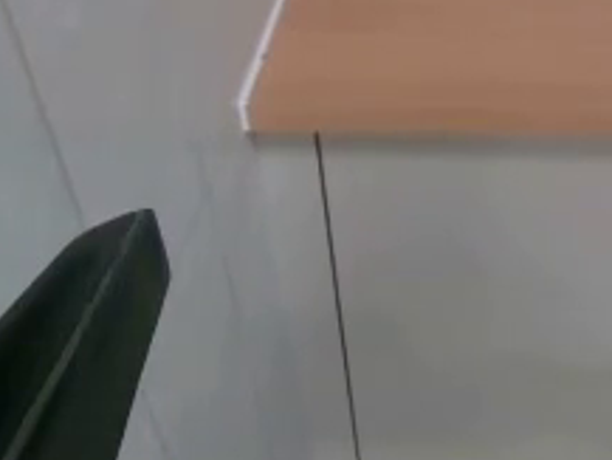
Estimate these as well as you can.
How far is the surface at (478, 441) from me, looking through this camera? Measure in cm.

67.1

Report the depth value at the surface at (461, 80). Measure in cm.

46.9

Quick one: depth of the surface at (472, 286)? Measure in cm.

55.6

